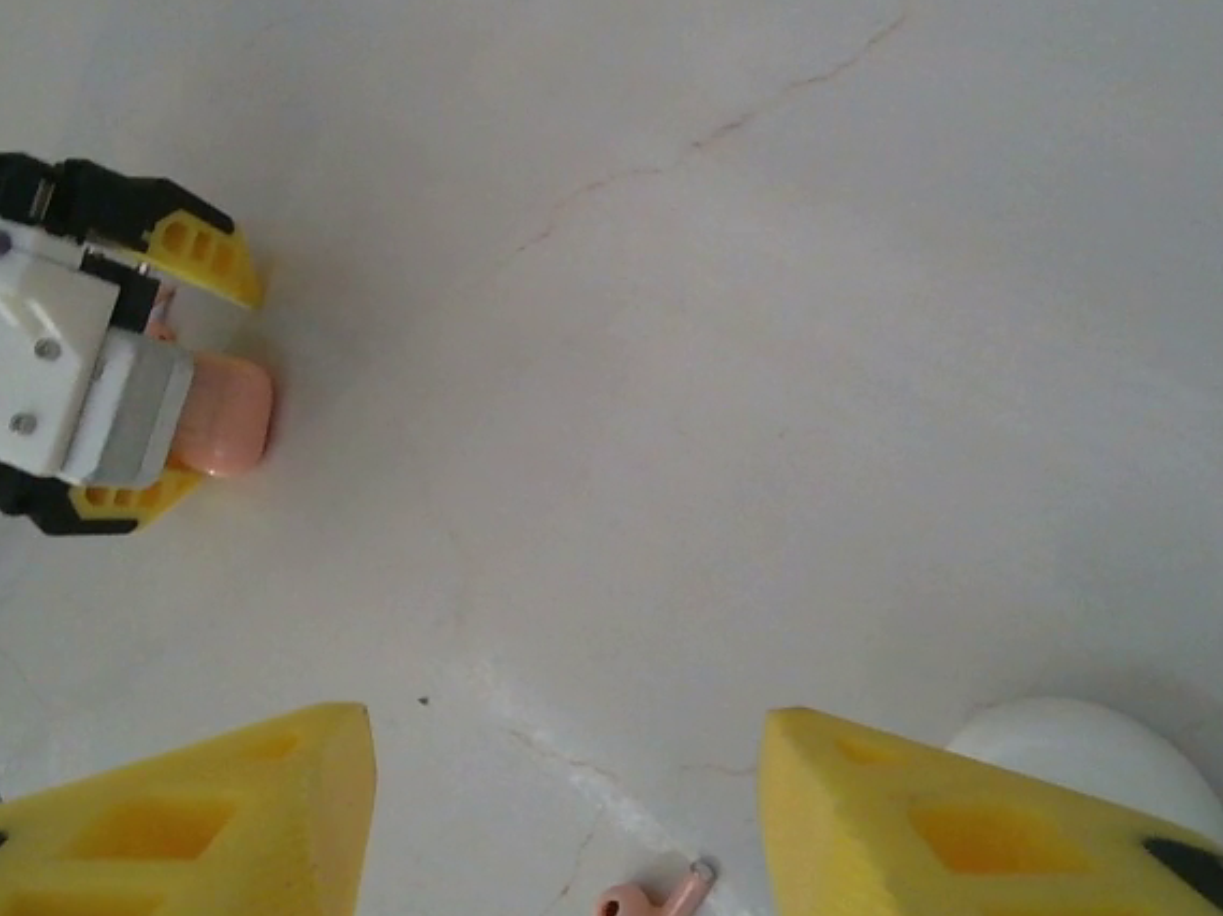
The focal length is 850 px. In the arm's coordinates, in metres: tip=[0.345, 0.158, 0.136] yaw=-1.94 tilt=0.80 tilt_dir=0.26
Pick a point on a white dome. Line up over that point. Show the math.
White dome: pixel (1086, 753)
Spot straight below the gripper: (842, 655)
Error right in the picture ≈ 0.048 m
Error up in the picture ≈ -0.016 m
Picture right, in the arm's axes = (cos(yaw), sin(yaw)) = (cos(-1.94), sin(-1.94)) = (-0.361, -0.933)
Picture up, in the arm's axes = (-sin(yaw), cos(yaw)) = (0.933, -0.361)
Move = error right * picture right + error up * picture up = 0.048 * (-0.361, -0.933) + (-0.016) * (0.933, -0.361) = (-0.032, -0.039) m
Target = tip + move = (0.345, 0.158) + (-0.032, -0.039) = (0.313, 0.119) m
Length of the move = sqrt((-0.032)^2 + (-0.039)^2) = 0.050 m
Lined up to begin with (within 0.02 m)? 0.050 >= 0.02, so no
